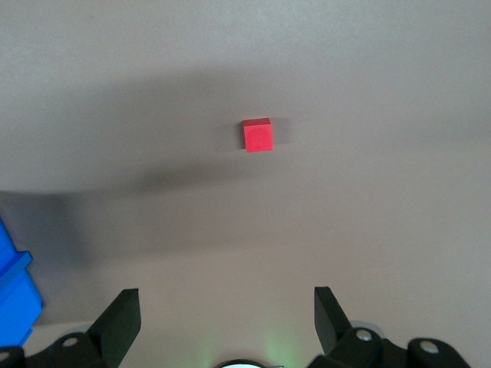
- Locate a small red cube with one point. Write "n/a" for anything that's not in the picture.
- (258, 135)
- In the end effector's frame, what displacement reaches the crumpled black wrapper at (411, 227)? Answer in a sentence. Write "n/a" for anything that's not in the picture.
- n/a
